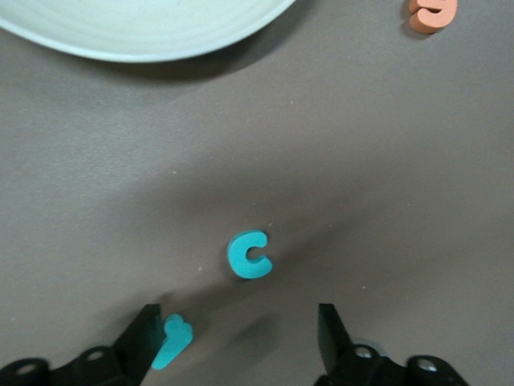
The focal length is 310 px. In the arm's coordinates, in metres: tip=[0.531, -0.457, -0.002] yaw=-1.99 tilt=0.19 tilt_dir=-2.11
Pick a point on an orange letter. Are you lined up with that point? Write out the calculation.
Orange letter: at (434, 14)
Where the gripper would land: (238, 307)
Offset right in the picture ≈ 0.113 m
Offset up in the picture ≈ 0.160 m
Picture right, in the arm's axes = (cos(yaw), sin(yaw)) = (cos(-1.99), sin(-1.99)) = (-0.407, -0.913)
Picture up, in the arm's axes = (-sin(yaw), cos(yaw)) = (0.913, -0.407)
Move = offset right × picture right + offset up × picture up = 0.113 × (-0.407, -0.913) + 0.160 × (0.913, -0.407) = (0.100, -0.168) m
New position = tip + move = (0.531, -0.457) + (0.100, -0.168) = (0.631, -0.625) m
Length of the move = √(0.100² + (-0.168)²) = 0.196 m
Lined up (within 0.02 m)? 0.196 ≥ 0.02, so no
